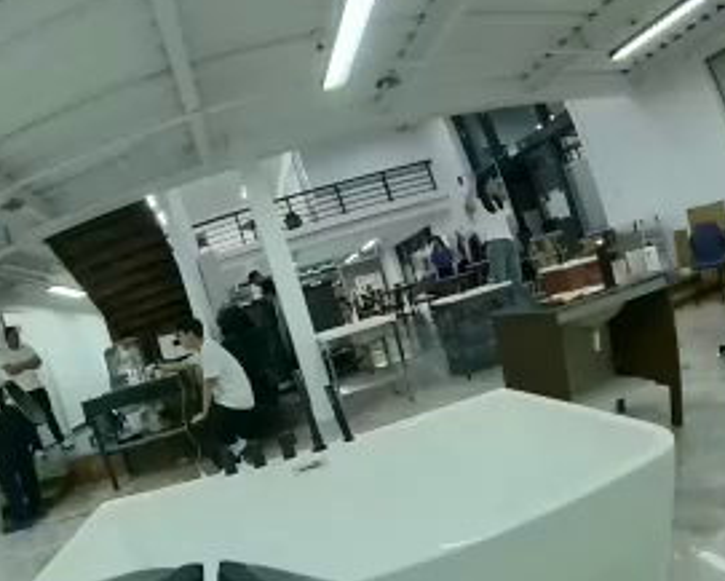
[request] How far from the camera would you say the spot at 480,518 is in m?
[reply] 0.73 meters
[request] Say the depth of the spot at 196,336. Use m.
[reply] 3.04 meters
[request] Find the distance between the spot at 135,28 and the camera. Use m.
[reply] 2.03 meters
